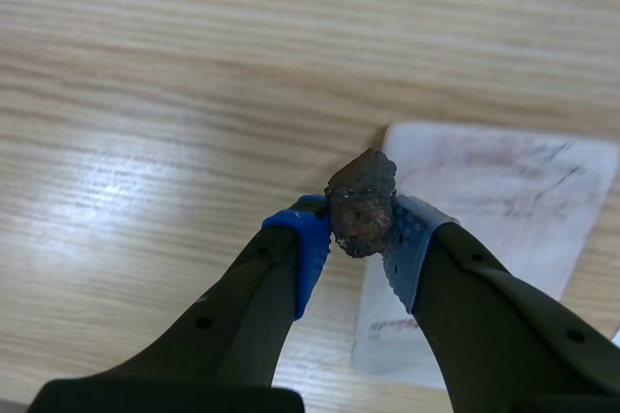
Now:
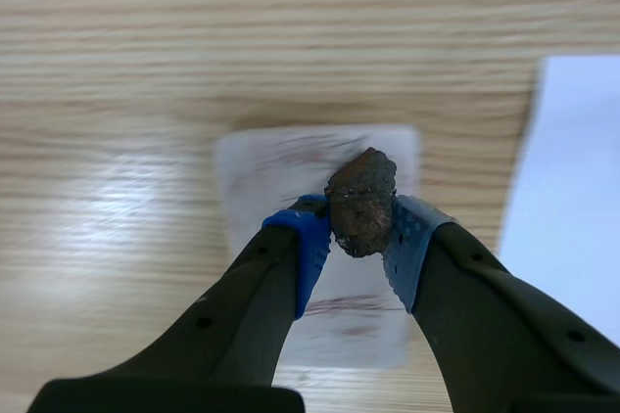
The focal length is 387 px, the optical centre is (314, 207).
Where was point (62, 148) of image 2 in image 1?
[194, 112]
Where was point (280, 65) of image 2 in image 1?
[476, 56]
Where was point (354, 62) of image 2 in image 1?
[559, 64]
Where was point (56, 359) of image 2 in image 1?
[111, 341]
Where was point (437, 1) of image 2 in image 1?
out of view
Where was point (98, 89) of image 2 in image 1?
[259, 52]
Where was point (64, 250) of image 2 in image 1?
[159, 224]
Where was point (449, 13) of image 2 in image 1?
out of view
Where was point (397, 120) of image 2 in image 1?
[583, 134]
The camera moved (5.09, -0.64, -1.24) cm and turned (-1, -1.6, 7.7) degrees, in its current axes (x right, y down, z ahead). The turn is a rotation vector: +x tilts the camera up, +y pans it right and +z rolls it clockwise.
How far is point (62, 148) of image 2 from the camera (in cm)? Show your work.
Match in image 1: (194, 112)
Lens distortion: small
With the camera's turn undone = (194, 112) rotated by (1, 1.6, -7.7) degrees = (193, 122)
Disparity in x = 193 - 62 = 131 px
Pixels from centre = 193 - 314 = -121 px
Depth = (focal length * move right - pixels from centre * move ahead) / disparity = (387 * 5.09 - (-121) * (-1.24)) / 131 = (1969.83 - 150.04) / 131 = 1819.79 / 131 = 13.9 cm
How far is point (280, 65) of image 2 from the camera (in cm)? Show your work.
Match in image 1: (476, 56)
Lens distortion: small
With the camera's turn undone = (476, 56) rotated by (1, 1.6, -7.7) degrees = (467, 25)
Disparity in x = 467 - 280 = 187 px
Pixels from centre = 467 - 314 = 153 px
Depth = (focal length * move right - pixels from centre * move ahead) / disparity = (387 * 5.09 - 153 * (-1.24)) / 187 = (1969.83 - (-189.72)) / 187 = 2159.55 / 187 = 11.5 cm
